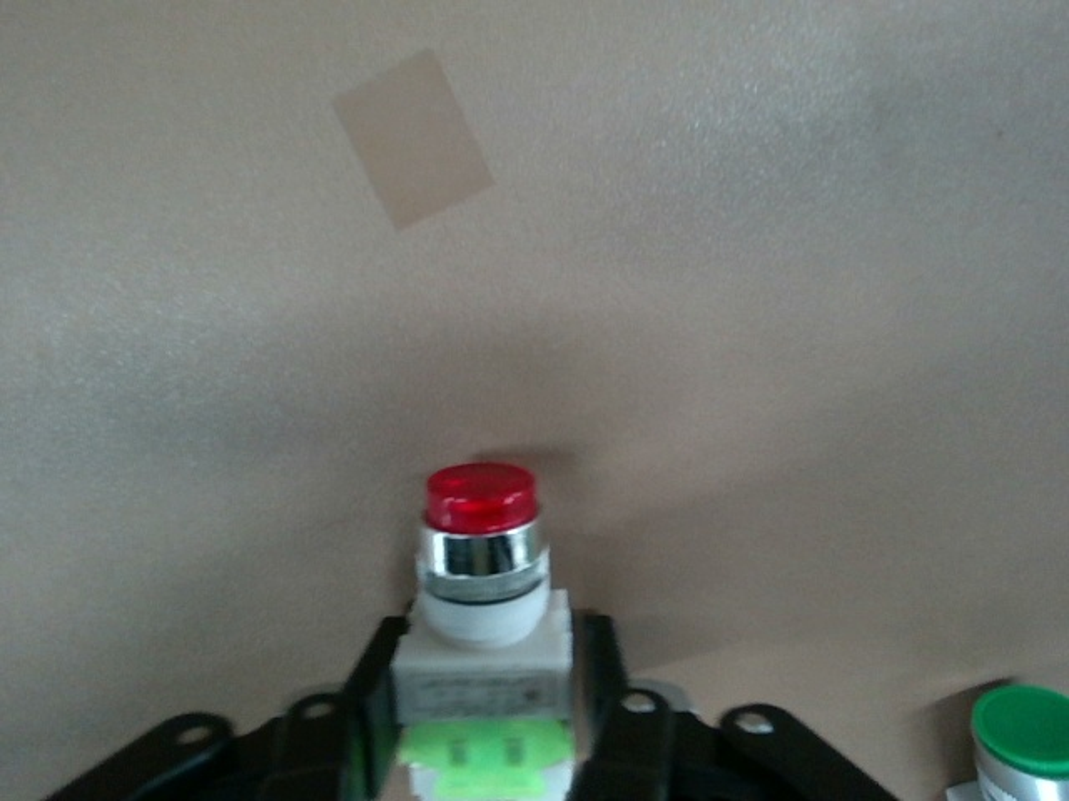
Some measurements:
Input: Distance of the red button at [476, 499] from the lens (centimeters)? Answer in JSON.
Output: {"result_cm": 12.8}
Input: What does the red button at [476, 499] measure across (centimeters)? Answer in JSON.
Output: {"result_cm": 2.2}
